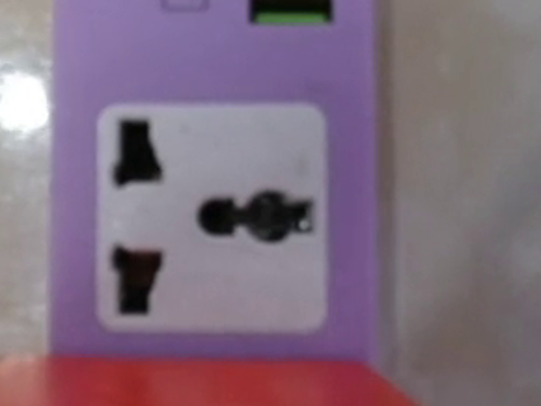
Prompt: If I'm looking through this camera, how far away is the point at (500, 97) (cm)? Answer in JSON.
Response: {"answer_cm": 17}

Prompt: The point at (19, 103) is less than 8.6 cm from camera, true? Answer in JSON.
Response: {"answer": false}

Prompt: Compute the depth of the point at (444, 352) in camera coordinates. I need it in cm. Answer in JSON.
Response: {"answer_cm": 17}

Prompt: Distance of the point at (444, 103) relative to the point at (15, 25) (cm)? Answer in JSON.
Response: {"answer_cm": 8}

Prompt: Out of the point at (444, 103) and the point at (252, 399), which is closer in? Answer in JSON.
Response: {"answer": "point at (252, 399)"}

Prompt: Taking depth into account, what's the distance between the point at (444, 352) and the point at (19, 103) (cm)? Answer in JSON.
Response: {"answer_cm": 9}

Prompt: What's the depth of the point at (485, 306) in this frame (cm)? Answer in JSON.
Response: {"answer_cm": 17}

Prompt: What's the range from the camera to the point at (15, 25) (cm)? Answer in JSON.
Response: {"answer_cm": 17}

